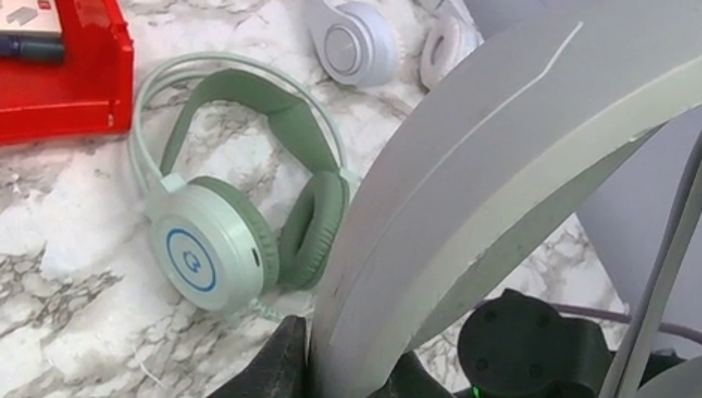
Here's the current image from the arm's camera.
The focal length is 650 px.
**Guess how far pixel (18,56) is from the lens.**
Around 49.7 centimeters.

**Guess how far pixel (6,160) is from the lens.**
Around 47.9 centimeters.

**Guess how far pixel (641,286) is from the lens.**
Around 82.6 centimeters.

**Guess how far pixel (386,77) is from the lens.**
Around 65.0 centimeters.

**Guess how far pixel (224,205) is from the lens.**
Around 45.2 centimeters.

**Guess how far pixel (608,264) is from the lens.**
Around 83.7 centimeters.

